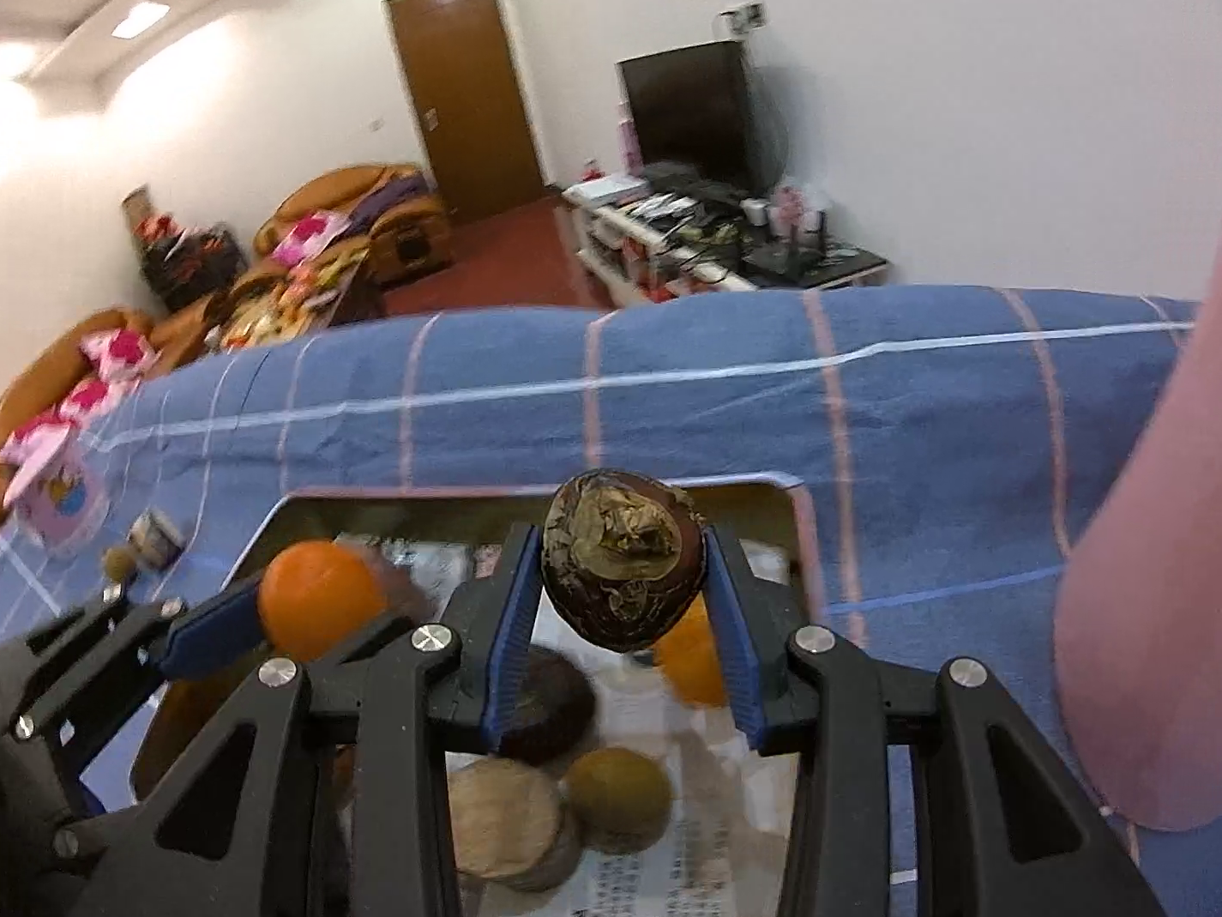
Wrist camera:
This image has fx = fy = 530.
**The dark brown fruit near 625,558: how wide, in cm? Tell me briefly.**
Close to 3.6 centimetres.

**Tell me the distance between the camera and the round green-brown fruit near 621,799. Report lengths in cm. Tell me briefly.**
Approximately 10.0 centimetres.

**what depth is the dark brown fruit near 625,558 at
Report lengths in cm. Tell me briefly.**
Approximately 10.5 centimetres.

